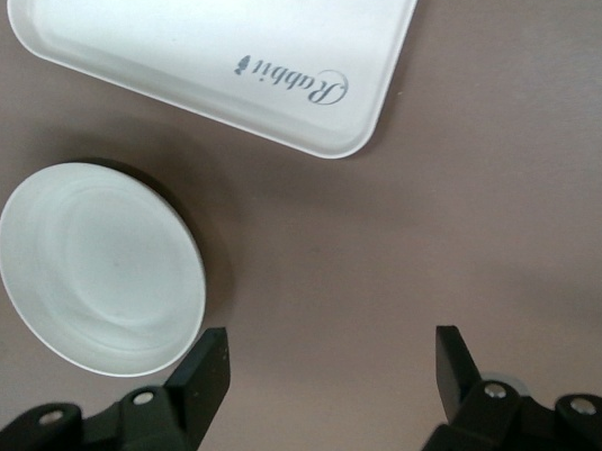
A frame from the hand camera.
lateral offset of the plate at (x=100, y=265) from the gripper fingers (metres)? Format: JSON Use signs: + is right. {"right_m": -0.224}
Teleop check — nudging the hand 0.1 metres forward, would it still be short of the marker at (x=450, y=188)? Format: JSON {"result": null}
